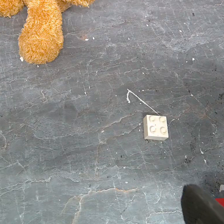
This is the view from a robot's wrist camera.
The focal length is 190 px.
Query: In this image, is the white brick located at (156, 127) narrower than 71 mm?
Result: Yep.
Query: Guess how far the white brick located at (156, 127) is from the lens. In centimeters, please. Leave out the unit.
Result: 29.6
